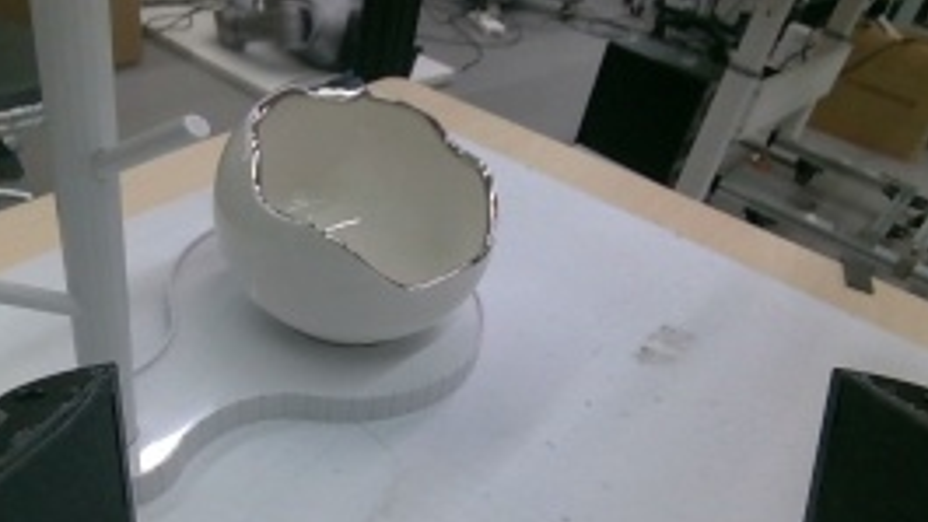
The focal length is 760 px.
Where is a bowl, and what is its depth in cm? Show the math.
Position in the image: (351, 197)
Edge pixels: (215, 215), (492, 215)
Size in the image = 492 - 215 = 277 px
Real size ≈ 13.4 cm
Distance = focal length * real size / size in the image = 760 * 13.4 / 277 = 36.8 cm
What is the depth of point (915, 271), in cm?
187.5
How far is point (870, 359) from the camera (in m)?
0.475
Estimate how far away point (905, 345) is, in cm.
50.0
